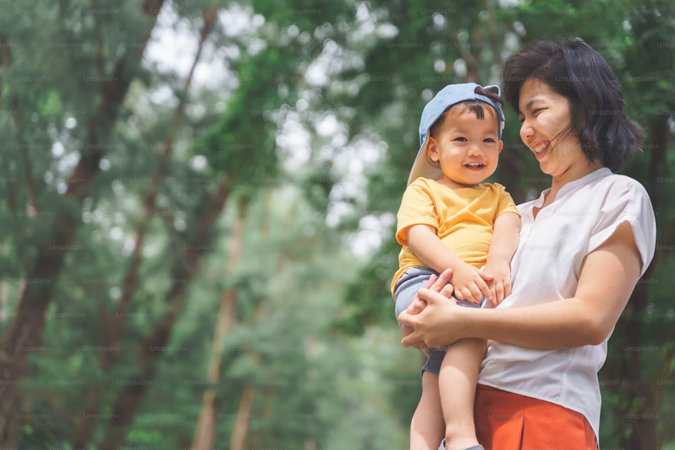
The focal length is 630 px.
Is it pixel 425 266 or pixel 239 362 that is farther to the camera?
pixel 239 362

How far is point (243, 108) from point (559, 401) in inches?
302

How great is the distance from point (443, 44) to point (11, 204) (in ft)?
19.8

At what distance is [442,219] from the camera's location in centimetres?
209

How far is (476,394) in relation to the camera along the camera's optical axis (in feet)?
6.05

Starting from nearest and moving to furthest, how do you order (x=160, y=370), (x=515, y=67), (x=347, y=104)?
(x=515, y=67)
(x=347, y=104)
(x=160, y=370)

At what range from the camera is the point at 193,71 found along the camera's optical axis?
1149 cm

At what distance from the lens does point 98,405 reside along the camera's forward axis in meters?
11.1

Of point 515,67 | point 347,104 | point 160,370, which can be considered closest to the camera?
point 515,67

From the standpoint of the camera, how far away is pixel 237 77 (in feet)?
36.4

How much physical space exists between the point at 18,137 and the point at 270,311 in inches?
553

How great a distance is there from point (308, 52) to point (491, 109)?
7356 millimetres

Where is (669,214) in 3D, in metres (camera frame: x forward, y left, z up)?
(6.21, -3.28, 0.11)

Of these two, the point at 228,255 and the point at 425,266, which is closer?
the point at 425,266

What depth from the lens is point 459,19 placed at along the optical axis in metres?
7.59

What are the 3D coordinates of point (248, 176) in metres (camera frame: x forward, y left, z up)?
(9.09, 1.28, 0.70)

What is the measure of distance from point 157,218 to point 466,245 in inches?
408

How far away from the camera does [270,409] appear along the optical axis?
20.2 metres

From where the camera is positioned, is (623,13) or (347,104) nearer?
(623,13)

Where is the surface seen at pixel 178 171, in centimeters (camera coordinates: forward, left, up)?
(1152, 292, 99)

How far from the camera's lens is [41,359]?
11.5 m

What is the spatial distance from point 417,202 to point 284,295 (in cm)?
1975

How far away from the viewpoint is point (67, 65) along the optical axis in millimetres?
8031
